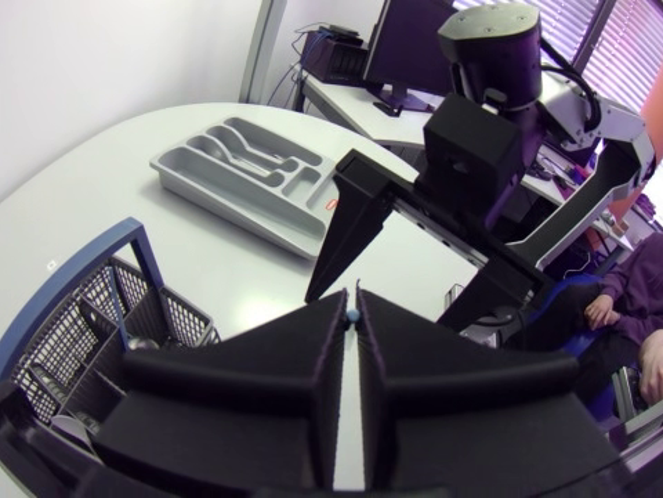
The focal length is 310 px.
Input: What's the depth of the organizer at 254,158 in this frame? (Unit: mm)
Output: Around 653 mm.
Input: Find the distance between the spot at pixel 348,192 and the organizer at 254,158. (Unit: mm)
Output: 525 mm or so.
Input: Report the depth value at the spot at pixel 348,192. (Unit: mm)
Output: Approximately 187 mm.
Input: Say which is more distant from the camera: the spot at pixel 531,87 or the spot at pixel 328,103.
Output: The spot at pixel 328,103 sits farther back.
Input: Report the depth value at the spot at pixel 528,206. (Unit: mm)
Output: Estimated at 2051 mm.
